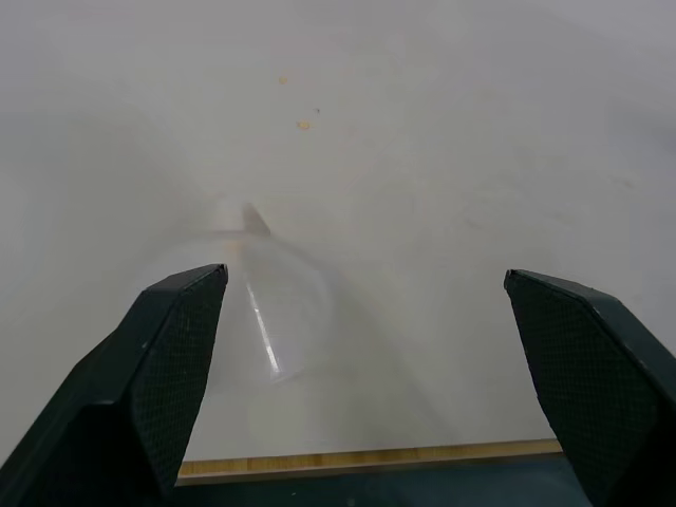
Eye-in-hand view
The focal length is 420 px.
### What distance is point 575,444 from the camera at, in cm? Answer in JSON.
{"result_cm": 7.2}

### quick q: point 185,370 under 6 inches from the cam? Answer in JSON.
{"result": true}

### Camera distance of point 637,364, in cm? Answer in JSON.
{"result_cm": 5.9}

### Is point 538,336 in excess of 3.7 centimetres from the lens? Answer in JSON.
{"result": true}

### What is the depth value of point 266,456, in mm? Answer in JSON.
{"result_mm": 125}

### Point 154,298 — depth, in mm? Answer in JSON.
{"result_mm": 73}

